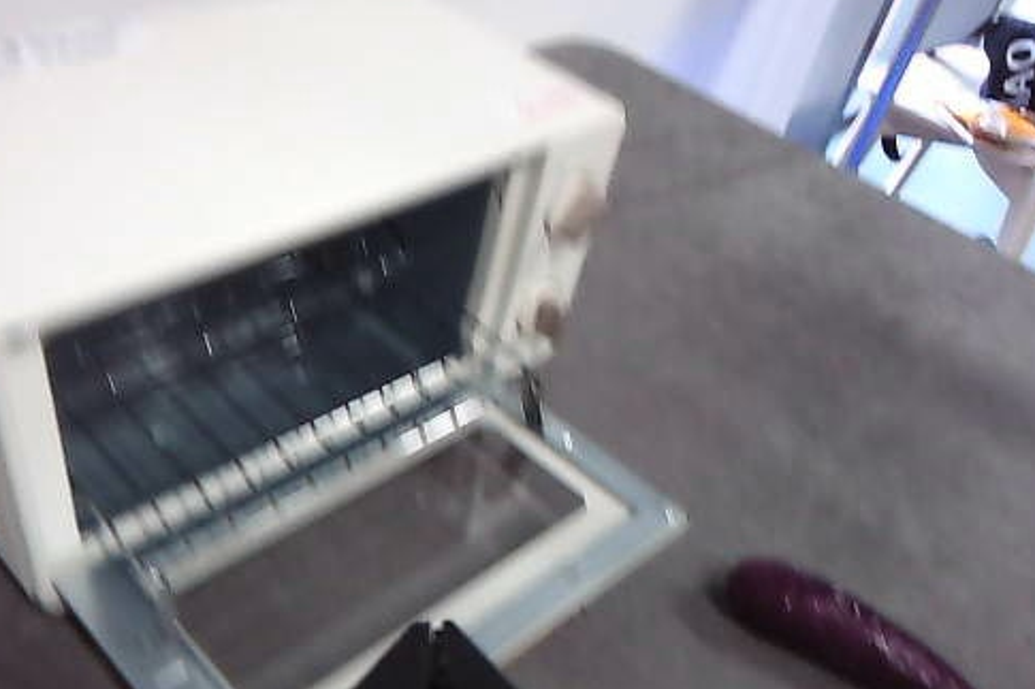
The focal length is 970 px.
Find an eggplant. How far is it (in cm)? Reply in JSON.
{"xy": [788, 606], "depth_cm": 52.5}
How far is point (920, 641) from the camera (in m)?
0.56
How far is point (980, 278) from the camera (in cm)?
84.7
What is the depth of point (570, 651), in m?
0.53
